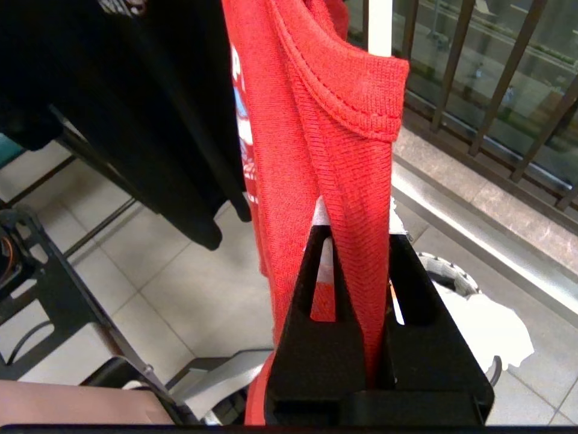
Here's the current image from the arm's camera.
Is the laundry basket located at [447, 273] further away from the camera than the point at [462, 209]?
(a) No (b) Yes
a
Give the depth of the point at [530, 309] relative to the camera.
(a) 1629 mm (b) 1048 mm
b
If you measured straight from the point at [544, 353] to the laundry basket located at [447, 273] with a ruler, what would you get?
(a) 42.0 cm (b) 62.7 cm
a
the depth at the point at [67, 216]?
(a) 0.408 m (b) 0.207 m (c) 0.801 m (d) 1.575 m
d
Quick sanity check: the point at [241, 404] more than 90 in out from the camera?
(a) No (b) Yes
a
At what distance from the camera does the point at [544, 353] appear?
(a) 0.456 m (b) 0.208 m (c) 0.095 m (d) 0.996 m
d
